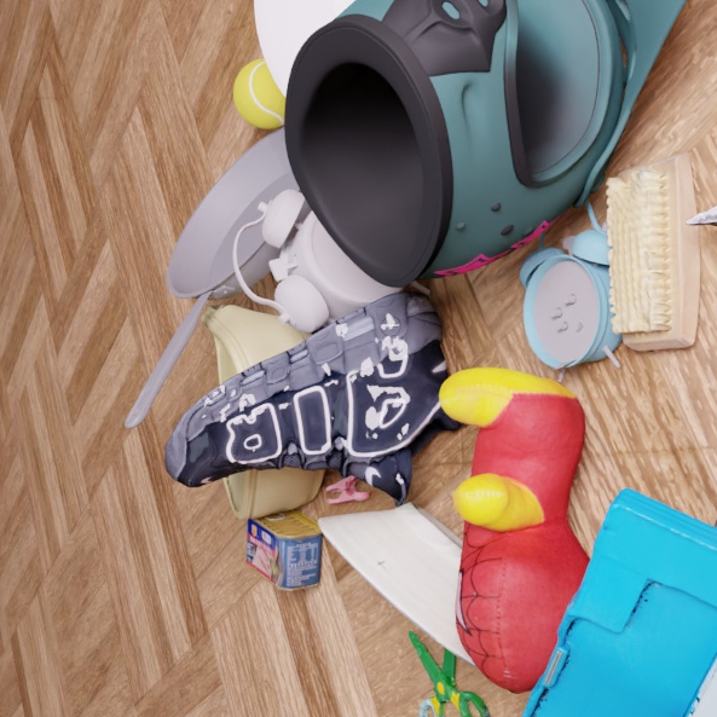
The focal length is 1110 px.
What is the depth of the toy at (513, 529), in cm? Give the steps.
Opposite edges: (508, 369), (531, 689)
True size ≈ 21.5 cm
Size in the image = √((531 − 508)² + (689 − 369)²) = 321 px
Distance = focal length × true size ÷ size in the image = 1110 × 21.5 ÷ 321 = 74.3 cm
